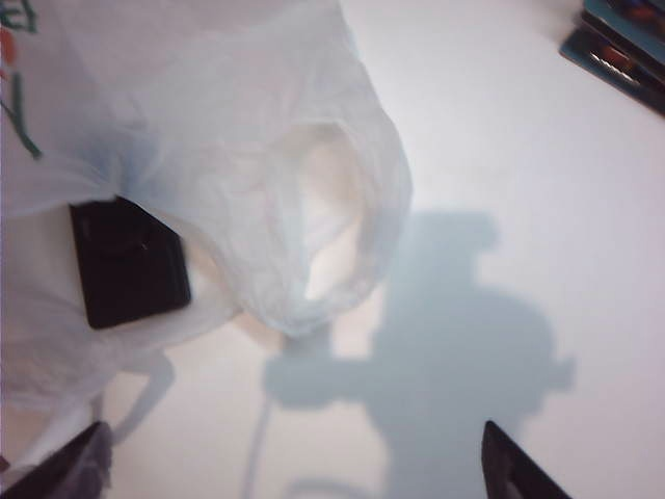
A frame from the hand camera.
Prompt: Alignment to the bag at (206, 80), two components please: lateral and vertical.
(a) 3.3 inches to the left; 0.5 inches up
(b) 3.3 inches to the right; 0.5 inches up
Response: a

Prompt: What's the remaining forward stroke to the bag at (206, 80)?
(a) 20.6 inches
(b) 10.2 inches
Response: b

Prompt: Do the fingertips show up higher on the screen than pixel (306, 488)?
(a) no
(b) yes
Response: b

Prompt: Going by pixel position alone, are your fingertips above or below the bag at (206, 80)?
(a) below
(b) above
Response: a

